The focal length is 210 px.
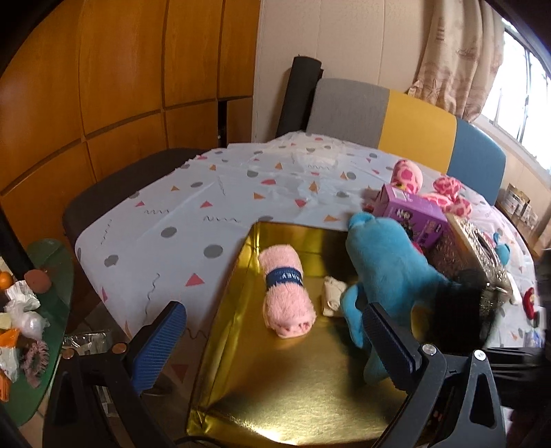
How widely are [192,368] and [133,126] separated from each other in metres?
0.862

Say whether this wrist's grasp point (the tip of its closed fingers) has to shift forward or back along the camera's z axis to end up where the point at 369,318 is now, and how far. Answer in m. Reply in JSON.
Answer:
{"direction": "back", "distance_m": 0.033}

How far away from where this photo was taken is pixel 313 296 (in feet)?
0.865

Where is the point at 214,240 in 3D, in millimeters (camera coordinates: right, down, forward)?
(-99, -1, 343)

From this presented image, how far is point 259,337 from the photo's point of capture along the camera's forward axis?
0.716 feet

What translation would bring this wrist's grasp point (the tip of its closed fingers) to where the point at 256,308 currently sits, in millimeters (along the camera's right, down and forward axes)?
(-21, 47, 118)

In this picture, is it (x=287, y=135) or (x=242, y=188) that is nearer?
(x=242, y=188)

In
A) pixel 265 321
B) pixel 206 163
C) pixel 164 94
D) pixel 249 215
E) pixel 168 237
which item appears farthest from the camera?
pixel 164 94

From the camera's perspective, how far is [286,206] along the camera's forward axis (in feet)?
1.382

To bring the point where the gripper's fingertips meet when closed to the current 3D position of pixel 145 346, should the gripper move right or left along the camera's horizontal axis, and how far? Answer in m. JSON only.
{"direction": "left", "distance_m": 0.051}

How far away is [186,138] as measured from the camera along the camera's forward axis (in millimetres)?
904

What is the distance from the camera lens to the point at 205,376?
5.97 inches

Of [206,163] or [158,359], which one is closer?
[158,359]

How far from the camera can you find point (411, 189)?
1.153 ft

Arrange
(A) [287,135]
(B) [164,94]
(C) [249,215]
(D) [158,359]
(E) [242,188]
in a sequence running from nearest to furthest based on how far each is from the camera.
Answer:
(D) [158,359] → (C) [249,215] → (E) [242,188] → (B) [164,94] → (A) [287,135]

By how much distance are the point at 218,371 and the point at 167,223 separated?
0.293 meters

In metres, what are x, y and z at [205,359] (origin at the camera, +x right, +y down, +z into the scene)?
(-0.058, 0.101, 0.153)

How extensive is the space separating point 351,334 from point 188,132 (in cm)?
107.9

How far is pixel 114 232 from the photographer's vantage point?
0.338m

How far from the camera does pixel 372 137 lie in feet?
2.785

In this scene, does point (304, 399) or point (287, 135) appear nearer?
point (304, 399)

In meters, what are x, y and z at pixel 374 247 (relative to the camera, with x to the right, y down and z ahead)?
(0.117, 0.008, 0.226)

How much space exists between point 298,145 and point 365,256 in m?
0.612

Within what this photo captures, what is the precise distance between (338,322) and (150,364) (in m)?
0.220

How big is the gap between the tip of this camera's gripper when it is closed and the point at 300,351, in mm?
119

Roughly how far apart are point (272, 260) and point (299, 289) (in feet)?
0.186

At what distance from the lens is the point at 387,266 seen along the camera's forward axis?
204 mm
